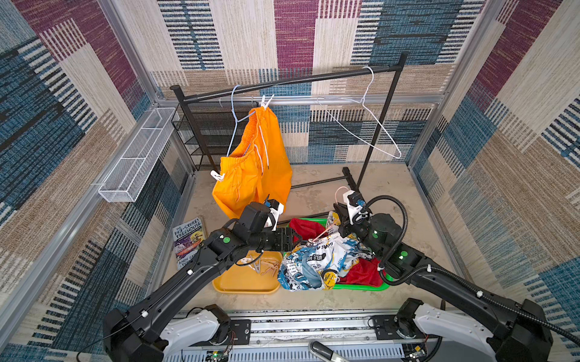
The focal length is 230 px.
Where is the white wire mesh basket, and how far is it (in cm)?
(126, 180), 72.1 cm
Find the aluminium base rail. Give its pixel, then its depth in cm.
(355, 337), 74.2 cm
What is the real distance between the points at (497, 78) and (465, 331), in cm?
75.0
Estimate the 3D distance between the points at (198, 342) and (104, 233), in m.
0.43
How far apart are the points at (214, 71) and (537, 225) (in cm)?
113.0
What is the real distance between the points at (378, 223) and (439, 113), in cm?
74.7
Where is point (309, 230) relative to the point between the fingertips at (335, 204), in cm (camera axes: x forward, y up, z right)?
13.9, -11.0, -7.4
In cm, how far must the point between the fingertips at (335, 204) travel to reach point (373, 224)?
20.1
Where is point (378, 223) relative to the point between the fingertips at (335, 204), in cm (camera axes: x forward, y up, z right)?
-18.8, -3.3, 7.1
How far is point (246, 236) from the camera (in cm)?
54.9
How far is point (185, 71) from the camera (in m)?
0.87
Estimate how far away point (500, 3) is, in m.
0.71
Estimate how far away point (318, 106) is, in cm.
101.4
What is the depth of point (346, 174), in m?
1.17
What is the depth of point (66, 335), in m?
0.57
